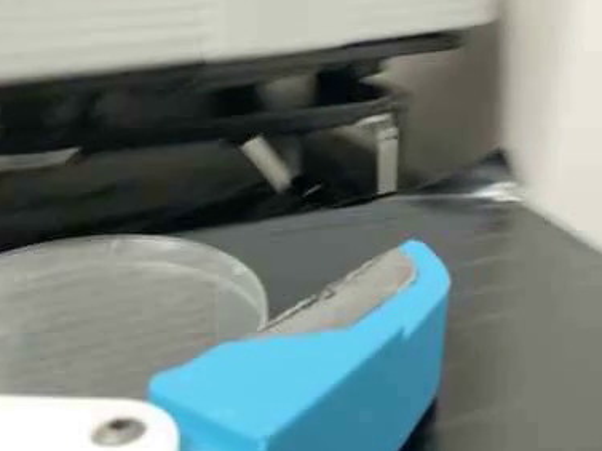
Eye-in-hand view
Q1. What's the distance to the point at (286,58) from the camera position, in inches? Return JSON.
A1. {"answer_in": 14.9}

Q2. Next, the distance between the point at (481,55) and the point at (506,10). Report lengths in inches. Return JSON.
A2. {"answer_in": 1.5}

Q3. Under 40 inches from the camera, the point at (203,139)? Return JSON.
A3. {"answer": true}

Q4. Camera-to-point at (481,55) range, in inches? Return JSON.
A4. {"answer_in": 17.2}

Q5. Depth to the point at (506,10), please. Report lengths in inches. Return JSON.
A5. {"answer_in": 15.9}

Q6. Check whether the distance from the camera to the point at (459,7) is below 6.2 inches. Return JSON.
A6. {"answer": false}

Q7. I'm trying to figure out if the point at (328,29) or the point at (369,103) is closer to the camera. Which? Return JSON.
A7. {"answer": "point at (328,29)"}

